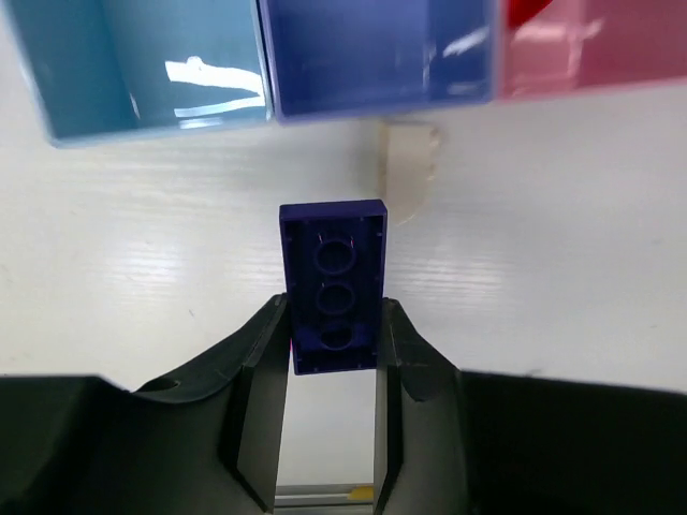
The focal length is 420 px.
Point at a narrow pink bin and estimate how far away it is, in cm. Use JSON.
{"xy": [581, 43], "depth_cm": 19.8}
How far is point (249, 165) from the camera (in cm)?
21.4
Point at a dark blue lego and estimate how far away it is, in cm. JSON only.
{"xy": [333, 240], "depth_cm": 12.2}
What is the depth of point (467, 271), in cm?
24.7
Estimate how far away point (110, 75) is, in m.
0.176
